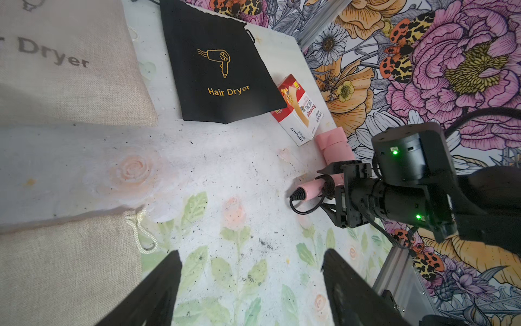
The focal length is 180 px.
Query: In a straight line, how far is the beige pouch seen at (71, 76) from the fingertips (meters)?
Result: 0.233 meters
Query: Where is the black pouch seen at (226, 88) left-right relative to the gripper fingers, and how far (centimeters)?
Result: left by 5.6 centimeters
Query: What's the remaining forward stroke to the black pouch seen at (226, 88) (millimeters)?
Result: 327 millimeters
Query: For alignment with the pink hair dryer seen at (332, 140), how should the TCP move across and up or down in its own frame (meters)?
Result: right by 0.201 meters, then down by 0.089 meters
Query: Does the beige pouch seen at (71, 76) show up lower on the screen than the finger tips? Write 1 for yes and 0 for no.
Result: 0
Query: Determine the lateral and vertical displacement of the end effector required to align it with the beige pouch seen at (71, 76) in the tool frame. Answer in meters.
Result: left by 0.179 meters, then up by 0.074 meters
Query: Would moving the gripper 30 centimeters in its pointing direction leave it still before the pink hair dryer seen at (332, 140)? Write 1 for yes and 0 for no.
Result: 1
